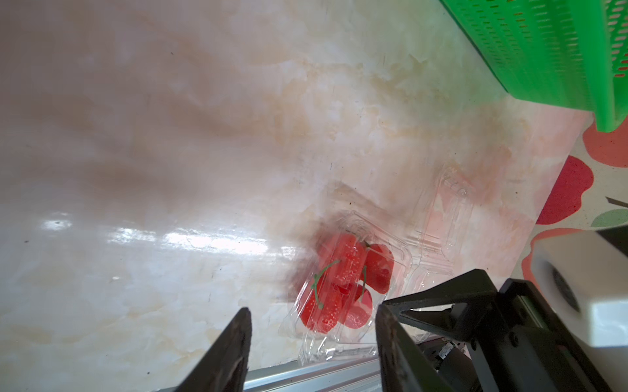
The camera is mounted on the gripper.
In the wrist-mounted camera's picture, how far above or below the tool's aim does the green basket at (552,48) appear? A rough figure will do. 4 inches up
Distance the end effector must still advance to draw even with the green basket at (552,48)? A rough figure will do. 6 inches
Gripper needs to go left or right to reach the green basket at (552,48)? Right
